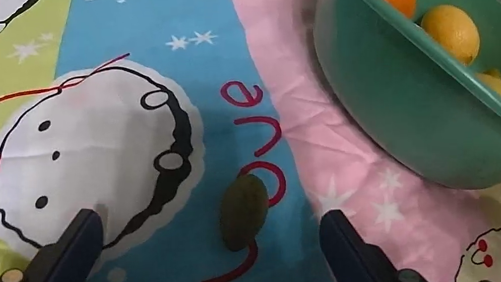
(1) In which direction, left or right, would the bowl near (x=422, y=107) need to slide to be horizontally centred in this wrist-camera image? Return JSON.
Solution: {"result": "left"}
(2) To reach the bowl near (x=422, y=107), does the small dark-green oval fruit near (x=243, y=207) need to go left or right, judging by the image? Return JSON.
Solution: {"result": "right"}
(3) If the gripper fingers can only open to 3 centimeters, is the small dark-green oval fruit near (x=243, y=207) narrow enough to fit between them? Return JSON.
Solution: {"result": true}
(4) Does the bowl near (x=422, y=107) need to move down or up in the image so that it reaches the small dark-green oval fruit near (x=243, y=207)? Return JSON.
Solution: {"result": "down"}
